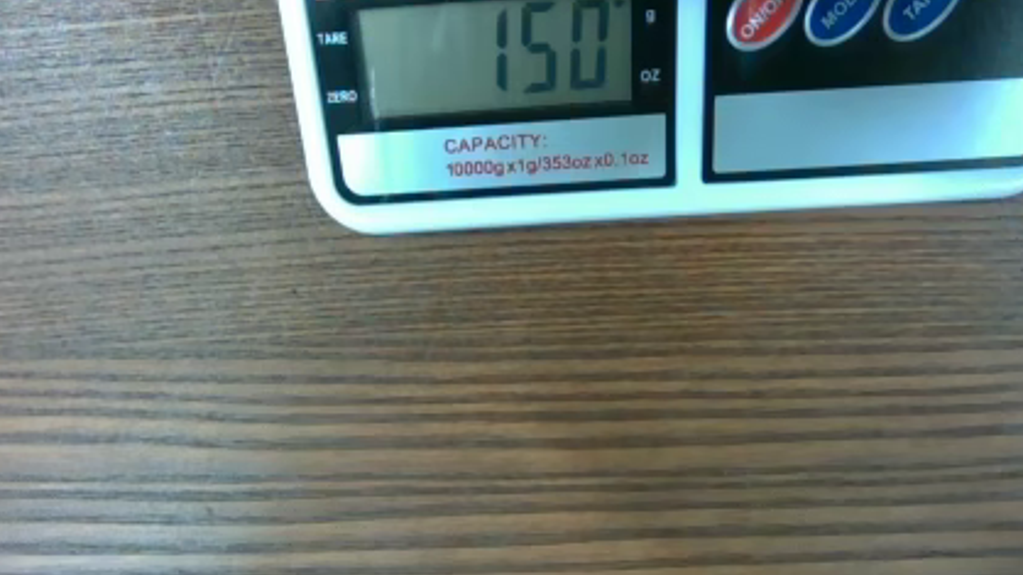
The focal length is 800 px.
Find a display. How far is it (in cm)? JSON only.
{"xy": [473, 57], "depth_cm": 15.0}
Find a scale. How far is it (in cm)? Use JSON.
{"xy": [561, 72], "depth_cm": 15.1}
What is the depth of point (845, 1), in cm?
14.5
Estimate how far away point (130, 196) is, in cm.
17.8
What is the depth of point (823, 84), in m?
0.151
